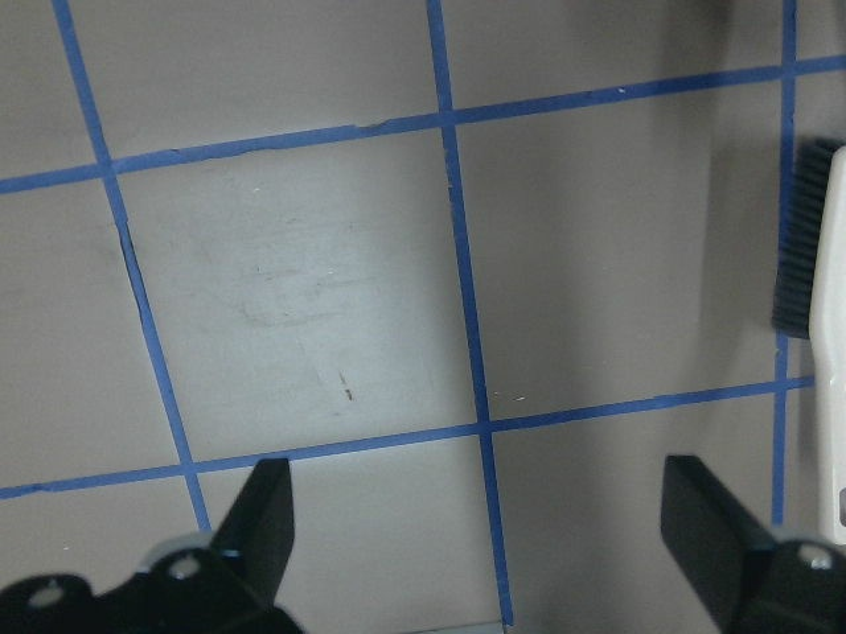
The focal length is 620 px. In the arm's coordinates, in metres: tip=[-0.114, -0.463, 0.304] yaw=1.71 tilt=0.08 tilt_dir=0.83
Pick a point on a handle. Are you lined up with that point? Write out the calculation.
Handle: at (826, 329)
Going straight down, the gripper lands at: (435, 257)
Gap right in the picture ~ 0.267 m
Gap up in the picture ~ -0.048 m
Picture right, in the arm's axes = (cos(yaw), sin(yaw)) = (cos(1.71), sin(1.71)) = (-0.139, 0.990)
Picture up, in the arm's axes = (-sin(yaw), cos(yaw)) = (-0.990, -0.139)
Move = gap right * picture right + gap up * picture up = 0.267 * (-0.139, 0.990) + (-0.048) * (-0.990, -0.139) = (0.010, 0.271) m
New position = tip + move = (-0.114, -0.463) + (0.010, 0.271) = (-0.104, -0.192) m
Distance to move = sqrt(0.010**2 + 0.271**2) = 0.271 m
Lined up (within 0.02 m)? 0.271 >= 0.02, so no
